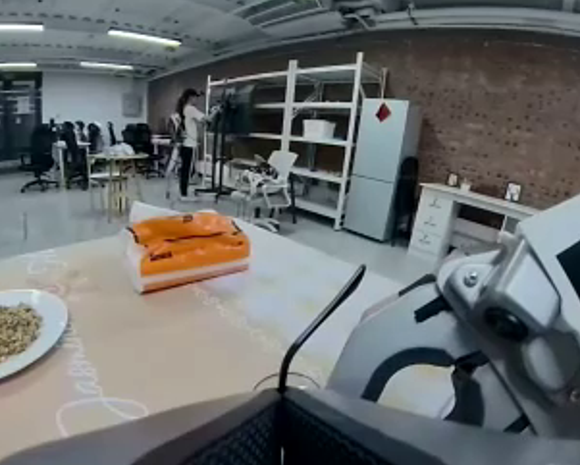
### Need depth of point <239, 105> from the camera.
Estimated at 3.98 metres.

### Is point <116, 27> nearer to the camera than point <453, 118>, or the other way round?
It looks like point <453, 118> is nearer.

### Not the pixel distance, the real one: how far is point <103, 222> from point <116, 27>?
roughly 3.55 metres

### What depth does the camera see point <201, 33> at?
I'd say 4.41 metres.

